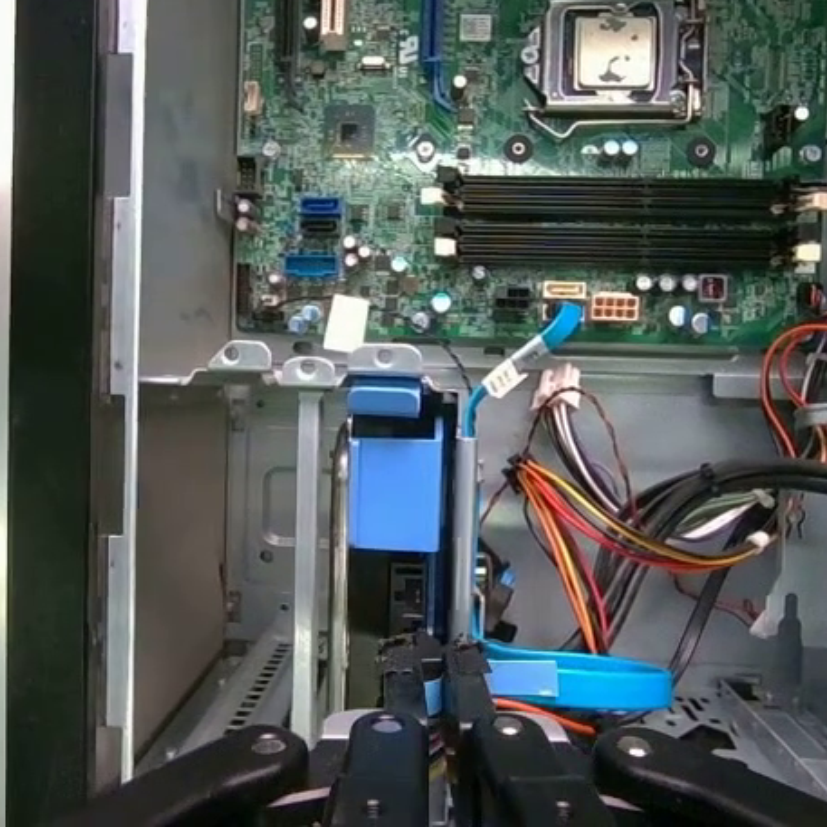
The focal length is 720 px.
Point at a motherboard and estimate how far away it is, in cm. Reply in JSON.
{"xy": [484, 143], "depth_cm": 30.6}
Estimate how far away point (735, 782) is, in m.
0.097
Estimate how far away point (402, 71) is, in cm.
30.8
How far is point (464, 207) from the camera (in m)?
0.300
